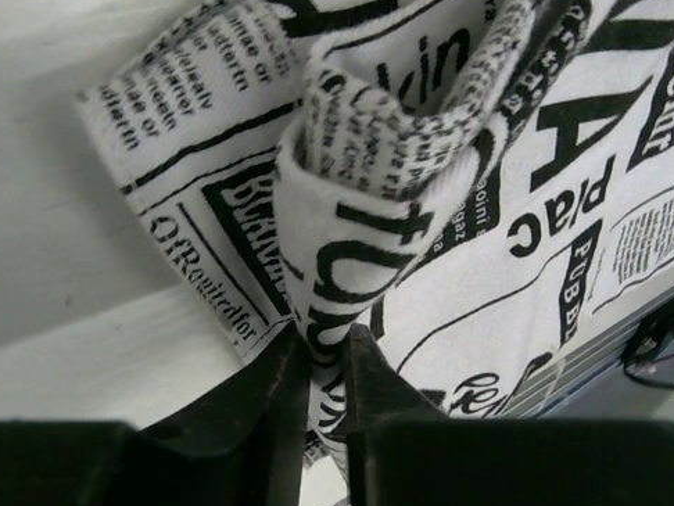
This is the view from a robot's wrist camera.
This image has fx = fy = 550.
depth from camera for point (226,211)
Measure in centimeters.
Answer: 11.7 centimeters
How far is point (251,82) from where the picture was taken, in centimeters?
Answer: 10.1 centimeters
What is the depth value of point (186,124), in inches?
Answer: 4.0 inches
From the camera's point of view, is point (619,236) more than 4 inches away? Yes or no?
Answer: yes
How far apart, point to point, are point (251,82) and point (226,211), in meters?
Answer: 0.029 meters
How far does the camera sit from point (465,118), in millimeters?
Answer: 95 millimeters
